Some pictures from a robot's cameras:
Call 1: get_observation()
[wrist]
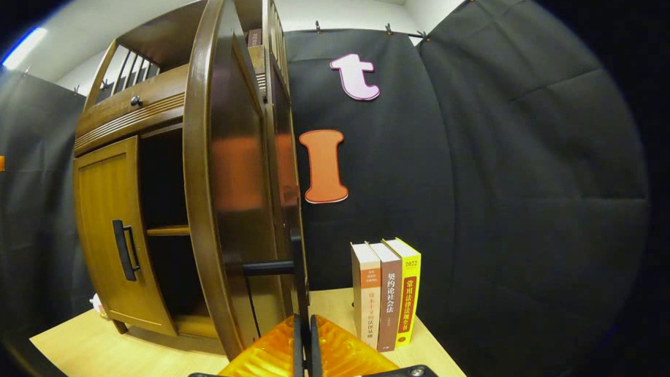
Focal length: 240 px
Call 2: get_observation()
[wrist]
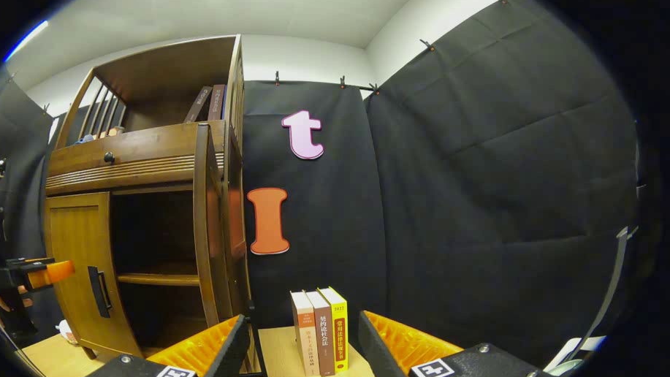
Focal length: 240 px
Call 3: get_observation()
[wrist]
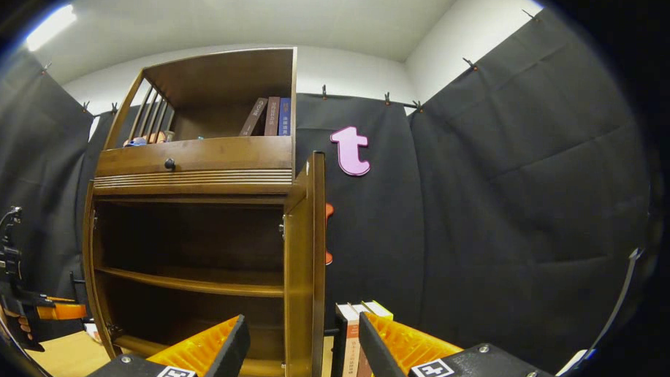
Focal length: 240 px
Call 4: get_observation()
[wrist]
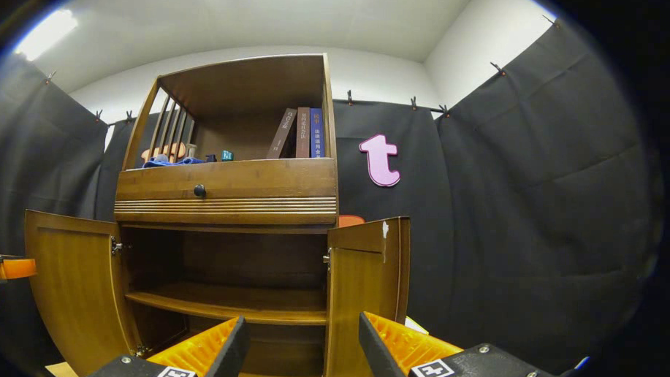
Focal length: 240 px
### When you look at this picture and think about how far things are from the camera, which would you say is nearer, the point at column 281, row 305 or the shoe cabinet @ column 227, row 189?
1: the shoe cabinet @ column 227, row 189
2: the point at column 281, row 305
1

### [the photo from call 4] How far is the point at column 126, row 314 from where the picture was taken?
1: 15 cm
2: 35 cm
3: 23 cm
2

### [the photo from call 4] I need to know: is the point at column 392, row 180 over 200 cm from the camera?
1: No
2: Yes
1

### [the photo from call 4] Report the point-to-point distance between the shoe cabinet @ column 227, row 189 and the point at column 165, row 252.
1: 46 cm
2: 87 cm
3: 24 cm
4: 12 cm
1

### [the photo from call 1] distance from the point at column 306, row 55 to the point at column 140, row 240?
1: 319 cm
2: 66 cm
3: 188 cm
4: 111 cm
4

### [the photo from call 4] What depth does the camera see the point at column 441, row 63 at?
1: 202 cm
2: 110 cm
1

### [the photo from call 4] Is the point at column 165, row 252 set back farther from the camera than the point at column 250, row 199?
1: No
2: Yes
2

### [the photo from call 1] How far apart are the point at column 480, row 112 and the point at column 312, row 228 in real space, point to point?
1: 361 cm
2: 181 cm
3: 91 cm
3

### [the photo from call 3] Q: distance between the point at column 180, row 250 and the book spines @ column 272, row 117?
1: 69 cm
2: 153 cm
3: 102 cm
1

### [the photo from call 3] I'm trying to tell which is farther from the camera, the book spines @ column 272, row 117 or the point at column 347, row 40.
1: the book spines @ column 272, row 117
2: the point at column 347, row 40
2

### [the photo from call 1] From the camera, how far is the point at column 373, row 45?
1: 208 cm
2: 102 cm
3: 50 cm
2

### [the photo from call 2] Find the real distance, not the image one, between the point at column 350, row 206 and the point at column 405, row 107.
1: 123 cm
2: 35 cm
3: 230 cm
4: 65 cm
4

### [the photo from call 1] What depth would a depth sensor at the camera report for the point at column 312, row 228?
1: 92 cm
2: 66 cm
1

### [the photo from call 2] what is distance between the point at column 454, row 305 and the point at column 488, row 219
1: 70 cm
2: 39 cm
2

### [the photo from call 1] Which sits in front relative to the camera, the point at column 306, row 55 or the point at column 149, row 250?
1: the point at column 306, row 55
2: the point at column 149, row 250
2

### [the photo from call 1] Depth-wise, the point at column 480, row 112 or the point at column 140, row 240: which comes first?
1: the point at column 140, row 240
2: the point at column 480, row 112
1

